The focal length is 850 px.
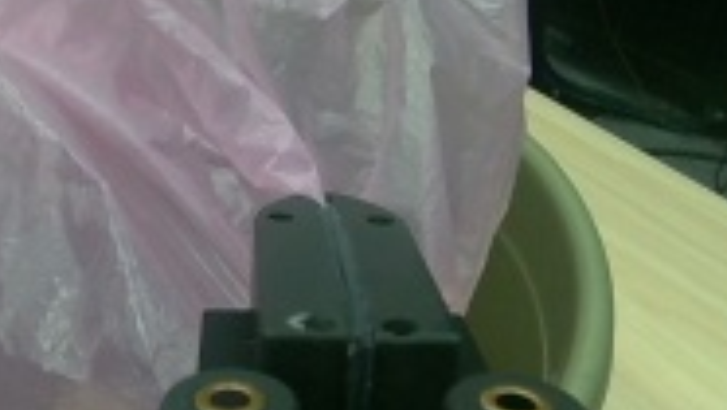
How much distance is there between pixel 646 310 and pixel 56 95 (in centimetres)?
41.3

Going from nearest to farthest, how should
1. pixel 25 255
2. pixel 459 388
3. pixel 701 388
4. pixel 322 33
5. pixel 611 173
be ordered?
pixel 459 388
pixel 25 255
pixel 322 33
pixel 701 388
pixel 611 173

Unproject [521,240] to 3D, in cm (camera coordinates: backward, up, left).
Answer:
(-25.8, -1.0, -4.5)

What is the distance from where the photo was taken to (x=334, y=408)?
8.1 cm

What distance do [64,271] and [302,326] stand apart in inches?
2.36

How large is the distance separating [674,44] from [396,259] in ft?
5.824

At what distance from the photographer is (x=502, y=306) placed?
0.269 metres

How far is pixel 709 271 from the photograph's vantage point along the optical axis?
20.13 inches

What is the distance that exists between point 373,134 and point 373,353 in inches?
3.26

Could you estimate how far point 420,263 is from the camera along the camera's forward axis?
98mm

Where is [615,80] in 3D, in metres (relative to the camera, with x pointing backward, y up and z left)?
(-1.845, 0.259, -0.509)

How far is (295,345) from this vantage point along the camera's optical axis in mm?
80

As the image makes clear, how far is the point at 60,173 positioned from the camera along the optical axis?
127mm

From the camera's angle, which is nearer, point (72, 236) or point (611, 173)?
point (72, 236)

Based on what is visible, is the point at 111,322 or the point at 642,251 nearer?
the point at 111,322

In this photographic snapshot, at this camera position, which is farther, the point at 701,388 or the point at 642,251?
the point at 642,251

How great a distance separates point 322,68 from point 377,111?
1.3 cm

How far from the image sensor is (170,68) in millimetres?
145

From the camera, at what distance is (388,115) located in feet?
0.528

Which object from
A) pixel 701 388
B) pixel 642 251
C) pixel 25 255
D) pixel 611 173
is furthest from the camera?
pixel 611 173

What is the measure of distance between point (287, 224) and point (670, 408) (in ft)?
1.209

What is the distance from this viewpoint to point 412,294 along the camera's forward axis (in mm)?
90

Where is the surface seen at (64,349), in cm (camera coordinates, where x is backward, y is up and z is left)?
(-12.6, -2.2, 4.6)
